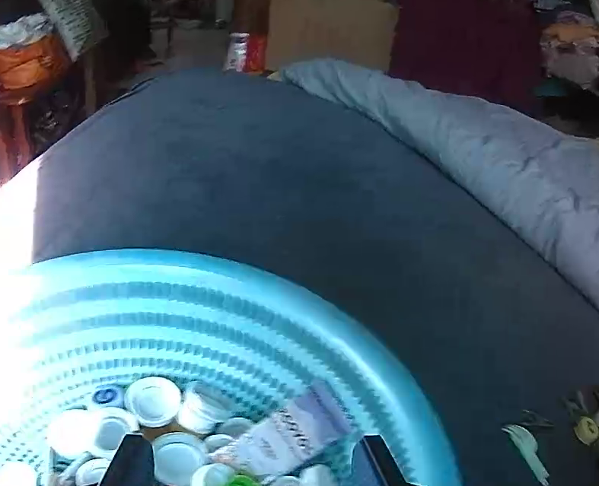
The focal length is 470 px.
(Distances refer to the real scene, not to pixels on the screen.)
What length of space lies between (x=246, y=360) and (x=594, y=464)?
0.382m

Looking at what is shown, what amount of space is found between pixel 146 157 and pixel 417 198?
1.483 ft

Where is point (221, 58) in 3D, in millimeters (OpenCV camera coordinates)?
(-594, -1513, 3541)

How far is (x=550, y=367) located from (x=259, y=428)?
38.5 centimetres

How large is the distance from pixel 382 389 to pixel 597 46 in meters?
1.788

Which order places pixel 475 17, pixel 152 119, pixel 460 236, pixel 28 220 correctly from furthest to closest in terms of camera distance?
pixel 475 17 → pixel 152 119 → pixel 460 236 → pixel 28 220

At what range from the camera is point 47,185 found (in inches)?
24.16

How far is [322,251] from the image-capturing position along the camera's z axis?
0.588 m

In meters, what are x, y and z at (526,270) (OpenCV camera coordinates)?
(0.351, 0.030, 0.661)

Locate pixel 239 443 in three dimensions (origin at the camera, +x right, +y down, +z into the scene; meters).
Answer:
(-0.040, 0.136, 0.296)

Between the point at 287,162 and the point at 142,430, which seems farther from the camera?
the point at 287,162

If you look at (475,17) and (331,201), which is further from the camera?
(475,17)

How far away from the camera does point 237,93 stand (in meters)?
1.069

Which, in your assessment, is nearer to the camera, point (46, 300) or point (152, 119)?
point (46, 300)

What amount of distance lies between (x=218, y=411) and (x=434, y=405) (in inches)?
8.22

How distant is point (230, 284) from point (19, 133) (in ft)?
4.450

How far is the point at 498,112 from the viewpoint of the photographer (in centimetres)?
113.8

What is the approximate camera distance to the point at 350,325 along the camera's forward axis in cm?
31.1

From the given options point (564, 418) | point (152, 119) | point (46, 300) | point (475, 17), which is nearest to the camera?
point (46, 300)

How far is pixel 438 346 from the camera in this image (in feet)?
1.581

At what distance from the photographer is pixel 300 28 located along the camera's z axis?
5.033ft

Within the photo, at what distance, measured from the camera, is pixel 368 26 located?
150.7 centimetres

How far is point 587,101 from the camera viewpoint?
1.513 metres
